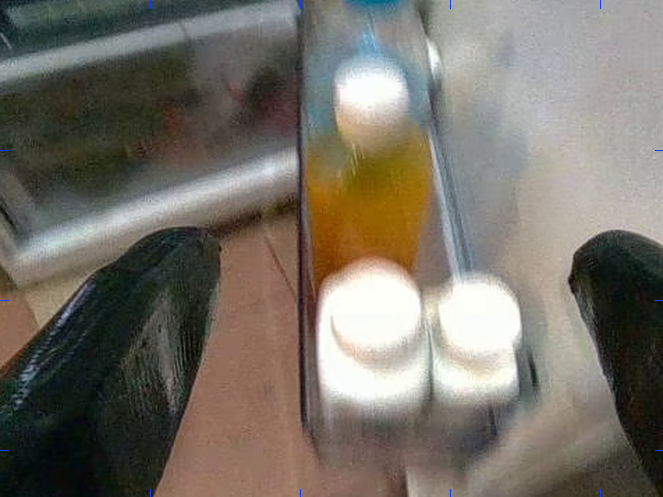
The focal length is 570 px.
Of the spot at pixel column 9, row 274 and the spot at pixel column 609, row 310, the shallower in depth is the spot at pixel column 609, row 310.
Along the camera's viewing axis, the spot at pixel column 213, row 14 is 59 cm out.
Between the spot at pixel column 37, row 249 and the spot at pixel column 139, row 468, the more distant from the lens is the spot at pixel column 37, row 249.
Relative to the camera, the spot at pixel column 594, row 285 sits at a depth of 9 cm.
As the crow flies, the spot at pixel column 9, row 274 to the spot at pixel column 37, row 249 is 5 cm.
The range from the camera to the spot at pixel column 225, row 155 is 80 cm.
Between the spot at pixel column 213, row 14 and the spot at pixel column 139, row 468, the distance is 59 cm.
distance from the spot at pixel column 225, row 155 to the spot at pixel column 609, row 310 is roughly 75 cm
